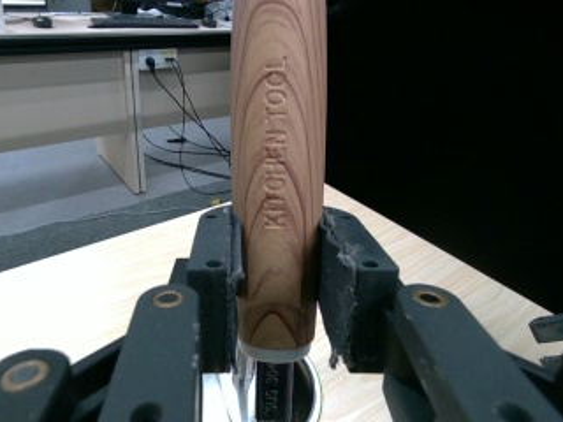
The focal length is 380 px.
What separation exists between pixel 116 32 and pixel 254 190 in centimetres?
117.0

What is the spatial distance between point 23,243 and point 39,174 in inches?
23.79

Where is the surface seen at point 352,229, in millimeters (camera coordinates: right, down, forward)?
(17, 5, 96)

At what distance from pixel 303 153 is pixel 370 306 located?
0.039 meters

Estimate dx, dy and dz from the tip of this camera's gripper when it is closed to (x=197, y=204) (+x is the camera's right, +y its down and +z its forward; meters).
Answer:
(-0.420, -0.039, 1.772)

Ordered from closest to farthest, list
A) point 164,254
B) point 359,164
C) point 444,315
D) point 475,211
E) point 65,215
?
point 444,315 < point 164,254 < point 475,211 < point 359,164 < point 65,215

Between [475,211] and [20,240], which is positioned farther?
[20,240]

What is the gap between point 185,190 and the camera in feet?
6.513

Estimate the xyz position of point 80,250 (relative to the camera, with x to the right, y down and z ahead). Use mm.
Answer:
(-266, 52, 480)

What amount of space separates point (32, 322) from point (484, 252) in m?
1.055

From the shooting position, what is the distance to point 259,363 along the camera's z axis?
10.3 cm

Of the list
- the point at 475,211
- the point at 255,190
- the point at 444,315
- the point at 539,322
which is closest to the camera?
the point at 444,315

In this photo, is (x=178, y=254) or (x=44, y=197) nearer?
(x=178, y=254)

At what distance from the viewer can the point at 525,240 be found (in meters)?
0.995

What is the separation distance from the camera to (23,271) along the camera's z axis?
1.416 feet

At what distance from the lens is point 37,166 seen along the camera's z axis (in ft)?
6.472

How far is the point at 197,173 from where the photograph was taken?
216.6 centimetres

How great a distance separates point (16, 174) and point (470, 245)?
6.779 ft

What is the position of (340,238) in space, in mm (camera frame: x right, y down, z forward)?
(13, 6, 91)

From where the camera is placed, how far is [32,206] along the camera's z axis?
1660mm

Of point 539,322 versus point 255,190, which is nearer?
point 255,190

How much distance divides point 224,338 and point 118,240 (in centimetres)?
48.3

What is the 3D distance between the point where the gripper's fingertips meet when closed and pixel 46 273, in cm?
43.5

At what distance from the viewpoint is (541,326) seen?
375 mm

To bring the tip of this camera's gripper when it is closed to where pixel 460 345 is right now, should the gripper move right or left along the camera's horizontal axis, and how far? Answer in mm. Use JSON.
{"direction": "right", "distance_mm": 29}

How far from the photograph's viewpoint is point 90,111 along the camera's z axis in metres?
1.517

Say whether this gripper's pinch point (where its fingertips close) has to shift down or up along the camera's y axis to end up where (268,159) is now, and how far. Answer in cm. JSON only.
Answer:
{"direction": "up", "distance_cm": 2.0}
